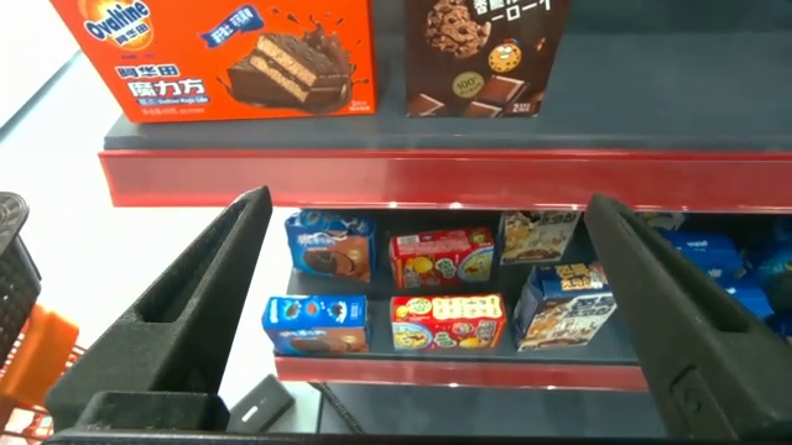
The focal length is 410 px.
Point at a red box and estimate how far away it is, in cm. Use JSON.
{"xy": [436, 322], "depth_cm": 53.4}
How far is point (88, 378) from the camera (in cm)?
6.8
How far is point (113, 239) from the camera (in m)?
1.34
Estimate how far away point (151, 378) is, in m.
0.07
